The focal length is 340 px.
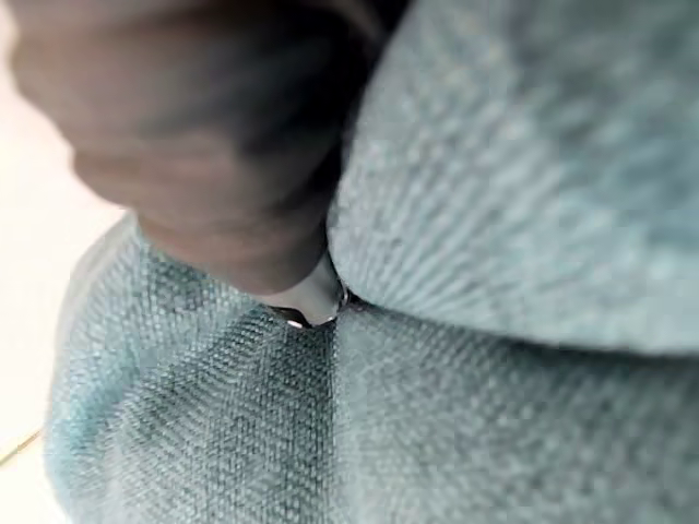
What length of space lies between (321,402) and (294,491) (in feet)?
0.067

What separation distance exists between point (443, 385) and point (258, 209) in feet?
0.161

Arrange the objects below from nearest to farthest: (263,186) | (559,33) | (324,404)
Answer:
(559,33) < (263,186) < (324,404)

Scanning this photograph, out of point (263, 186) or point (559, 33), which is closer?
point (559, 33)

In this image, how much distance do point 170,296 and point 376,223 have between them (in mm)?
61

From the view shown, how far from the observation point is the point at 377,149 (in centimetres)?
6.0

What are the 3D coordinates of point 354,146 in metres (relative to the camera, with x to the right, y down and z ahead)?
(0.004, -0.024, 0.063)

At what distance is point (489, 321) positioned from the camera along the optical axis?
6.2 centimetres

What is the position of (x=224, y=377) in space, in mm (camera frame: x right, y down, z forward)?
(-29, 27, 92)

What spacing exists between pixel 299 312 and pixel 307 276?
12mm

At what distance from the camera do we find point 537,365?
58mm

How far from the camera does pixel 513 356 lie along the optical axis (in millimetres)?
61

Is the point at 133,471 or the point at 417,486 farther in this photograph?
the point at 133,471

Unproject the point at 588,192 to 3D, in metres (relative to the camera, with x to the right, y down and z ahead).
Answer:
(0.032, -0.011, 0.044)

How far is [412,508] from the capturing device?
0.204 feet

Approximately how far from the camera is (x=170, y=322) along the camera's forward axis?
0.095m

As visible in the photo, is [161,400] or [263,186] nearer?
[263,186]

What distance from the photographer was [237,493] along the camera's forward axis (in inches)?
3.18

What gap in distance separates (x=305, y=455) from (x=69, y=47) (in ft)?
0.286

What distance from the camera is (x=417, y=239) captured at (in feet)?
0.204

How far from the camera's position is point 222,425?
0.285 ft

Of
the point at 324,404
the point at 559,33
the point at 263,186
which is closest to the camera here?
the point at 559,33

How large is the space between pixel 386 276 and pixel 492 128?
0.113ft
